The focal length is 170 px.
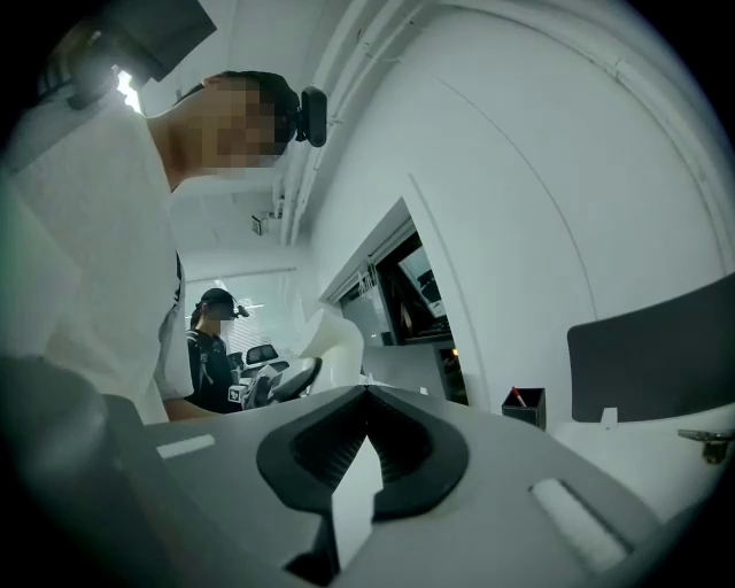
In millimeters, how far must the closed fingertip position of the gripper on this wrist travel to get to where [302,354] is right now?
125

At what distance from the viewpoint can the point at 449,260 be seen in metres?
0.726

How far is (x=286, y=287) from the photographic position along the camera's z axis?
2621 millimetres

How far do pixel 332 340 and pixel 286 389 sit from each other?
85mm

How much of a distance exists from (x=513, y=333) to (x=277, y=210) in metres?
2.956

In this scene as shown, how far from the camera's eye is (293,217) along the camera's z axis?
224.1 centimetres

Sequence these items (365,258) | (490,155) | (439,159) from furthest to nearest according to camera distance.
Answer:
(365,258) > (439,159) > (490,155)

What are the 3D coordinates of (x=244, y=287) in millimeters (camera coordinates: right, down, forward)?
(-1901, -140, 2330)

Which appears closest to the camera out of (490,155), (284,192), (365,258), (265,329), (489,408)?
(490,155)

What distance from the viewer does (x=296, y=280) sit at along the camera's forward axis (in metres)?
2.662

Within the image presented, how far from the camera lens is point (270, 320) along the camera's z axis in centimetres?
242.9

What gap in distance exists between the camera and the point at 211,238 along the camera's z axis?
6.996 feet

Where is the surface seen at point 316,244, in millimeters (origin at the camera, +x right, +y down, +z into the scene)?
(-790, -808, 2533)

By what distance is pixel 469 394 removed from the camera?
664mm

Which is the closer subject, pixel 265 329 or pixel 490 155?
pixel 490 155

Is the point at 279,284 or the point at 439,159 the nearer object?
the point at 439,159

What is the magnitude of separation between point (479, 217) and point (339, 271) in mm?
1473

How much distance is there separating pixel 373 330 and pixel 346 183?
1.652m

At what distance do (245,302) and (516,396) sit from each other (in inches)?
117.77

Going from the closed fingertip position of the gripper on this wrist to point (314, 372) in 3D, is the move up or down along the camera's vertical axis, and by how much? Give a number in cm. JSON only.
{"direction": "down", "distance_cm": 3.5}

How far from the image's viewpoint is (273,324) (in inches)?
95.97

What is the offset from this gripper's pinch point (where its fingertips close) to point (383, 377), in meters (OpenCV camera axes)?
(0.099, 0.442, 0.901)

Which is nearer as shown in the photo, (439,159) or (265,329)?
(439,159)

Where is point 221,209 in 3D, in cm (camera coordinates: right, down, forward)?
(-249.5, -148.4, 223.8)

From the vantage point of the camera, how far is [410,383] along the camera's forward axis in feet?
2.484

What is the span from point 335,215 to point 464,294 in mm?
1593

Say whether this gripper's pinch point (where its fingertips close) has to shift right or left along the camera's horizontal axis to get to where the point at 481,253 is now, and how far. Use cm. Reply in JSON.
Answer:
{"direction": "right", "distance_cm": 45.1}
